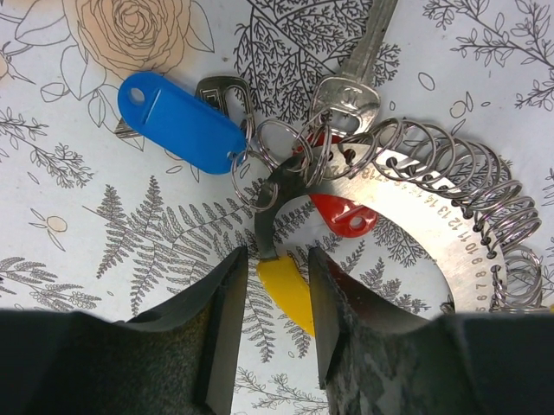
**In standard image pixel coordinates, would the check x(the small red tag seen at (344, 214)) > x(the blue tag seen at (182, 121)) pass?**
yes

**Splitting the image down the middle and listing items per half, on which half's list, left or right, does the blue tag seen at (182, 121) not appear?**
right

